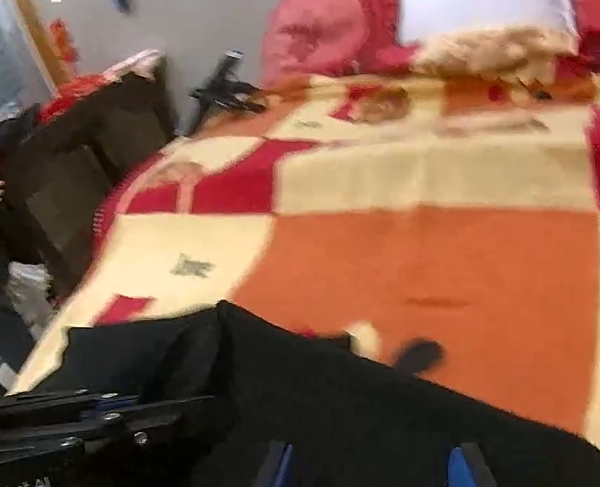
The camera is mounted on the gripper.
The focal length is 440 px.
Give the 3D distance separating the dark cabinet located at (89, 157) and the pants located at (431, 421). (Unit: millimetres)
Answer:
2659 millimetres
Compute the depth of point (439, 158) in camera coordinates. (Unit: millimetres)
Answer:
284 millimetres
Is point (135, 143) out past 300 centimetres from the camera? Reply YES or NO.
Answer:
NO
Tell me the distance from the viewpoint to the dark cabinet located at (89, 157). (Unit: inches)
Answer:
93.9 inches
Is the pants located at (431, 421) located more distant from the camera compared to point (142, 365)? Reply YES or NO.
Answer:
NO
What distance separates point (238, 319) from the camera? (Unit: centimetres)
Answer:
24.7 centimetres
